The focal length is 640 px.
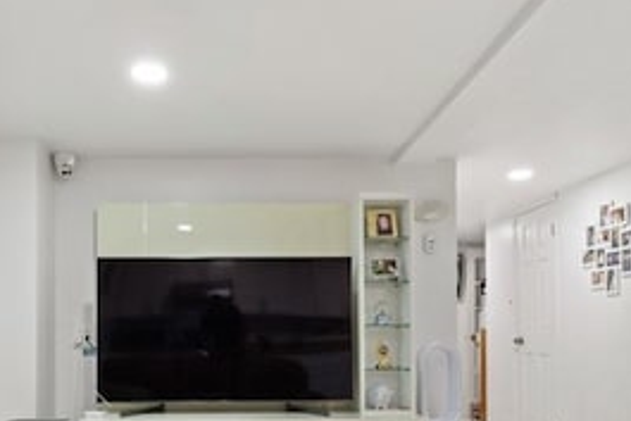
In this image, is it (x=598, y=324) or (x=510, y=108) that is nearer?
(x=510, y=108)

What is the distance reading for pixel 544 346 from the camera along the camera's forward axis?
6.10m

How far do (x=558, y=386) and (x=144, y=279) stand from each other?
3.74m

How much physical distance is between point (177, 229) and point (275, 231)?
2.20 ft

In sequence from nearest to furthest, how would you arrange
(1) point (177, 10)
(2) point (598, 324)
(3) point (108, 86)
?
1. (1) point (177, 10)
2. (3) point (108, 86)
3. (2) point (598, 324)

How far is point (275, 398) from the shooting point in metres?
4.15

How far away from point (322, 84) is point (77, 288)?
2.21 metres

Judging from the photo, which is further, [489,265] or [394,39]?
[489,265]

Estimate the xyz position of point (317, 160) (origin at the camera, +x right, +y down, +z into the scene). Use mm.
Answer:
(-15, -322, 4777)

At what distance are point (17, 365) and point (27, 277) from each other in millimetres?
562

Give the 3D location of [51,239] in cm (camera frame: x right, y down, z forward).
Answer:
(-183, 20, 428)

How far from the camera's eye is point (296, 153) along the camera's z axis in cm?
464

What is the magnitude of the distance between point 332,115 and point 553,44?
4.13 feet

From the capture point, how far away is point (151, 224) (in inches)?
171

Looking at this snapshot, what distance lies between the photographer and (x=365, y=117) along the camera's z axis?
4006 millimetres

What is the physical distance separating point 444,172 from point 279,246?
1.32 meters

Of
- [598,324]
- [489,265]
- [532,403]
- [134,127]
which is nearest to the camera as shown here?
[134,127]

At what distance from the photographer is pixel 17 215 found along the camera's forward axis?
3.93 metres

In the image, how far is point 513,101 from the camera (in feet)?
12.3

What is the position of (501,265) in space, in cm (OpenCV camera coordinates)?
(190, 63, 712)

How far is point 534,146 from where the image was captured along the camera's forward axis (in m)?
4.65

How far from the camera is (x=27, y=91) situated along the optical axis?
332 centimetres

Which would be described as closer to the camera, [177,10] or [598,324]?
[177,10]
